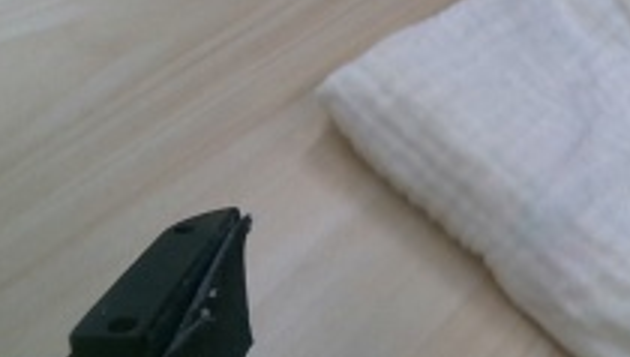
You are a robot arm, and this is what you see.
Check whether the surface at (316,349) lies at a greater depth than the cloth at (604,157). No.
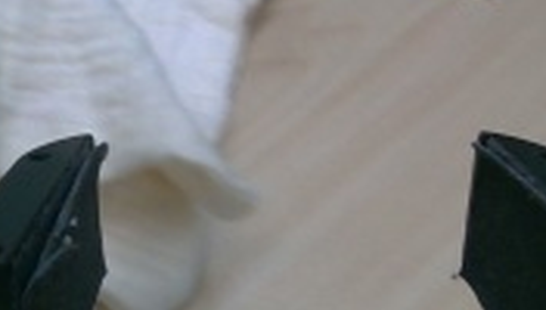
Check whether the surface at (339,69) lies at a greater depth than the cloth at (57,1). Yes.
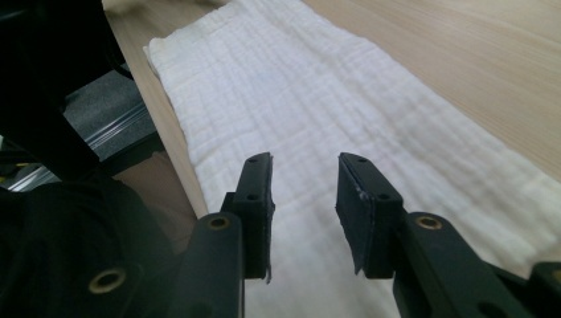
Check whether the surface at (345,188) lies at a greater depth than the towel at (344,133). No.
